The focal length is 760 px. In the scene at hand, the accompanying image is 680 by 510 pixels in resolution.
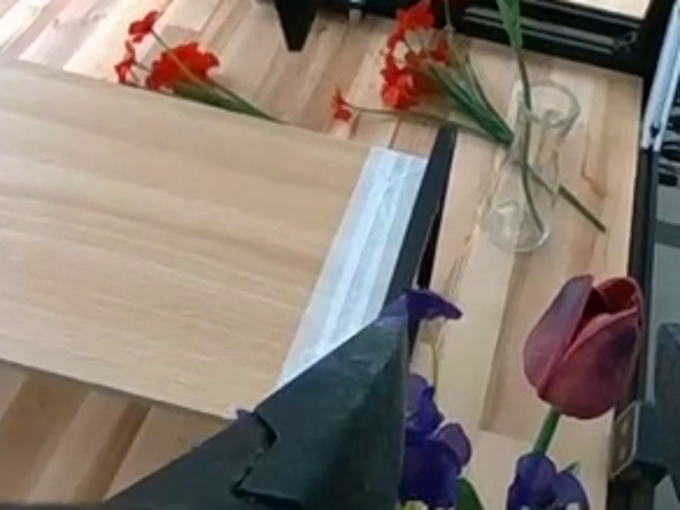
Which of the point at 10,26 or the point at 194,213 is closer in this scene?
the point at 194,213

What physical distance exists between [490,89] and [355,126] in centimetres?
14.4

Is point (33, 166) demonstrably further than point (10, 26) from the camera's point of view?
No

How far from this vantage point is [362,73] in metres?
0.74

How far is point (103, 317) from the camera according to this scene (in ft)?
1.35

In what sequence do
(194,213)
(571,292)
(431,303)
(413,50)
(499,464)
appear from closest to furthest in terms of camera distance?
(571,292) < (431,303) < (194,213) < (499,464) < (413,50)

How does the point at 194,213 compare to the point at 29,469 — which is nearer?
the point at 194,213

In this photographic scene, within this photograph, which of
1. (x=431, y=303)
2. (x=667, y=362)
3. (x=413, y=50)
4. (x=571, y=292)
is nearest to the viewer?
(x=667, y=362)

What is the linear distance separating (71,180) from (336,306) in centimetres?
17.6

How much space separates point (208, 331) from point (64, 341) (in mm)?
69

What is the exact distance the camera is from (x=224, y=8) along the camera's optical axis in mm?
796

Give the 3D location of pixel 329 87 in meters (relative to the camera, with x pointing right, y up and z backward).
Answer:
(-0.007, 0.161, -0.731)

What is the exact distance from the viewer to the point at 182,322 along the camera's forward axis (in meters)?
0.41

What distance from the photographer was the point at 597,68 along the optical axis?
29.56 inches

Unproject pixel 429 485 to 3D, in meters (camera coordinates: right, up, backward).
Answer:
(0.028, -0.070, -0.232)

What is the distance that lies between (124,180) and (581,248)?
0.36 m

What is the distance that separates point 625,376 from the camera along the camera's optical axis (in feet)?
0.73

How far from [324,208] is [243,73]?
1.091 ft

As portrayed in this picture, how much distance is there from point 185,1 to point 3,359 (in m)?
0.51

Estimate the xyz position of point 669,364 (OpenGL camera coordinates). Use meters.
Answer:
(0.045, -0.015, -0.097)

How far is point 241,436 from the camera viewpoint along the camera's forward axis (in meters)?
0.07

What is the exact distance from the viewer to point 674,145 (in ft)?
2.64

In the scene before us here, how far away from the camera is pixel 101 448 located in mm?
525
